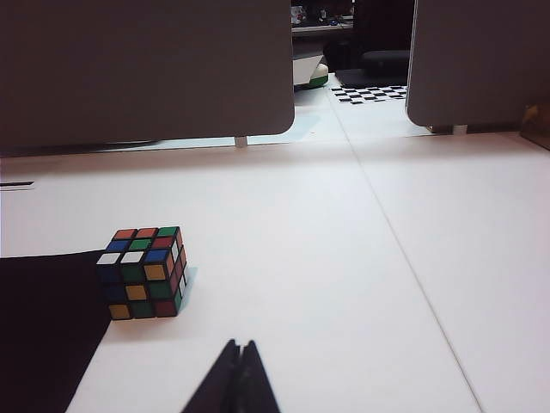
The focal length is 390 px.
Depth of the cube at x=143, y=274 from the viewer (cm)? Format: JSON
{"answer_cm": 31.5}
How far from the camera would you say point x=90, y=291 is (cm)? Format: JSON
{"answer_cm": 37.1}
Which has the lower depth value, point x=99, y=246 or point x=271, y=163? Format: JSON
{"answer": "point x=99, y=246"}
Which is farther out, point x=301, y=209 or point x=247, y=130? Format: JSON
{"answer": "point x=247, y=130"}
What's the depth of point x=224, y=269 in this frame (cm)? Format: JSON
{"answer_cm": 39.4}
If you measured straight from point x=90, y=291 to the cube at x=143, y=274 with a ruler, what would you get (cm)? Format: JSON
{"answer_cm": 9.2}
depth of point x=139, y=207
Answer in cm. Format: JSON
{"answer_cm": 52.5}
